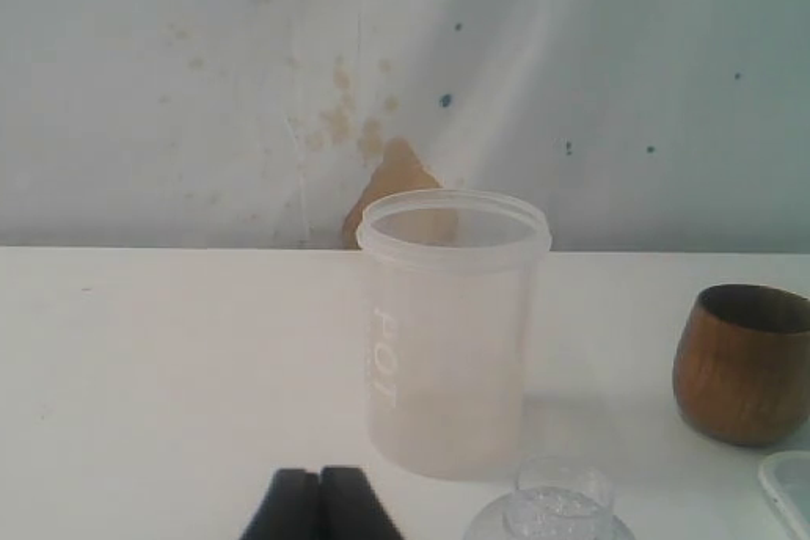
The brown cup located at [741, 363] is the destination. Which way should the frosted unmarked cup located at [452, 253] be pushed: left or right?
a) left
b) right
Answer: b
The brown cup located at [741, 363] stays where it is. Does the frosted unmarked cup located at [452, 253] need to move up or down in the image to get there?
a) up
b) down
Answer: b
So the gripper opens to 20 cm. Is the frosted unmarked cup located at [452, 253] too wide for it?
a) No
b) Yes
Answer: a
